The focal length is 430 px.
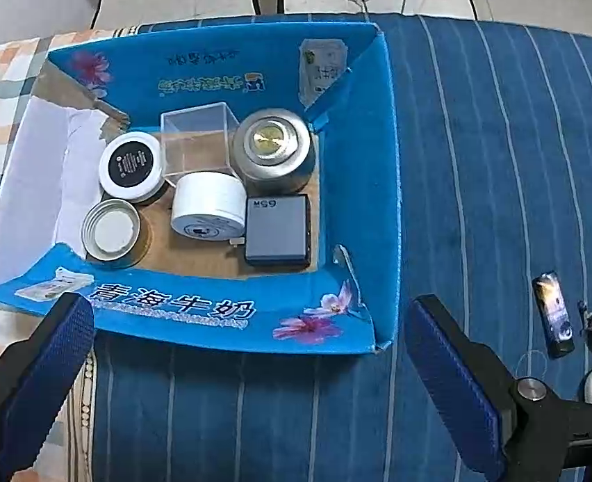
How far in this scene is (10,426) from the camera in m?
0.07

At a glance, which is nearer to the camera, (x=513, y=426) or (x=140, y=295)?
(x=513, y=426)

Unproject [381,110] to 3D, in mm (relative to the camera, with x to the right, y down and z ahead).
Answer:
(65, -95, 304)

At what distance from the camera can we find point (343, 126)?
0.37 m

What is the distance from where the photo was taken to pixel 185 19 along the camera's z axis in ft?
2.77

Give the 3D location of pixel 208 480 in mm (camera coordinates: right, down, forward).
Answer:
(-76, 231, 357)

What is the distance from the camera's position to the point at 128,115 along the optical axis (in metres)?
0.42

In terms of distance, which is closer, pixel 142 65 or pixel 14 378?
pixel 14 378

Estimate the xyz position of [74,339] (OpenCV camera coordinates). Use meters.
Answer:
(-0.056, 0.027, 0.098)

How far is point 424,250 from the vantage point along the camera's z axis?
382 mm

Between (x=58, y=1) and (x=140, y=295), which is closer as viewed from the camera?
(x=140, y=295)

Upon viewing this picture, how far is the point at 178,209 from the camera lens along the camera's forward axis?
35.3 cm

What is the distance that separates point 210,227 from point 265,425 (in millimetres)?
187

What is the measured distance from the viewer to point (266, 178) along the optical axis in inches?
13.96

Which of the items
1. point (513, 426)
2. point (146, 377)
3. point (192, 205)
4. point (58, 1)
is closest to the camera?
point (513, 426)

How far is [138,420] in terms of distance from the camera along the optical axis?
1.228 feet

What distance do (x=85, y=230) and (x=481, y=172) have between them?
15.49 inches

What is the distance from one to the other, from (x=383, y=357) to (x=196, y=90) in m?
0.30

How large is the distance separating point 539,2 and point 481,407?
1.70 metres

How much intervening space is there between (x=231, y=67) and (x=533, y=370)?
40.1 cm

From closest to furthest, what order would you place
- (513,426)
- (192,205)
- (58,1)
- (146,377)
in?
1. (513,426)
2. (192,205)
3. (146,377)
4. (58,1)

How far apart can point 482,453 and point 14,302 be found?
34.6cm

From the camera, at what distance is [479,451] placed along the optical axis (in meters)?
0.08
